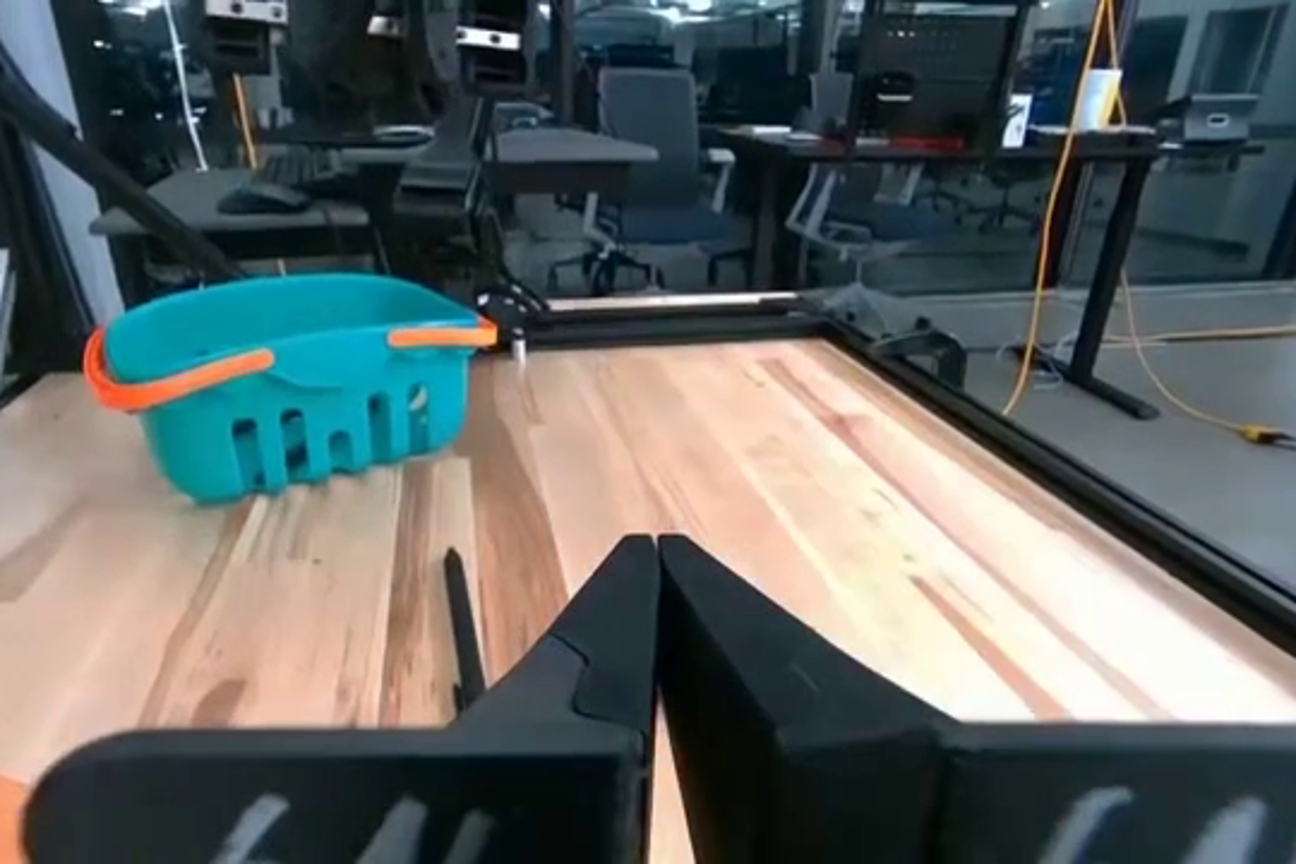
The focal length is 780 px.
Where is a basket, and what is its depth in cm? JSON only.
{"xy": [289, 375], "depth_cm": 43.2}
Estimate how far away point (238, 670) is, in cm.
33.9
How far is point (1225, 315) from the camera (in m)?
3.994
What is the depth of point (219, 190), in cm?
121.1
